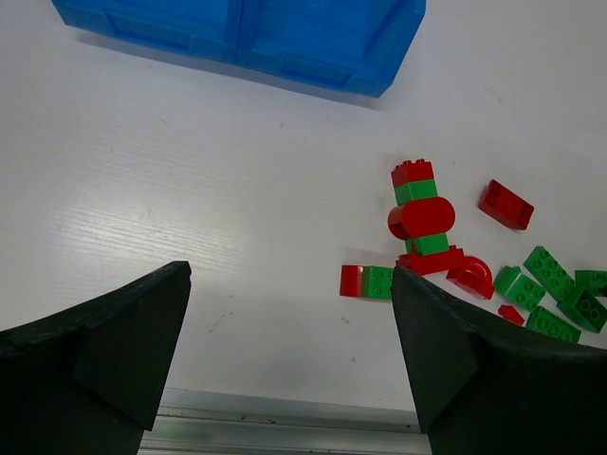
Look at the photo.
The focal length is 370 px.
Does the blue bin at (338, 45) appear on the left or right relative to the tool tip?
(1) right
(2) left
(1) right
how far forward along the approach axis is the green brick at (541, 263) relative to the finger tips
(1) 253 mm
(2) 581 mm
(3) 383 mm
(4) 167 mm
(4) 167 mm
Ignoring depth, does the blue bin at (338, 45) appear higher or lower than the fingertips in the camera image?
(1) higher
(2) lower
(1) higher
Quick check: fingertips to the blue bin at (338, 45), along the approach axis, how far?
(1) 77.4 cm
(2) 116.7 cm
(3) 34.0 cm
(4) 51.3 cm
(3) 34.0 cm
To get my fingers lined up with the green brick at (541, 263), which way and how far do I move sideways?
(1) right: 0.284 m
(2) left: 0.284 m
(1) right: 0.284 m
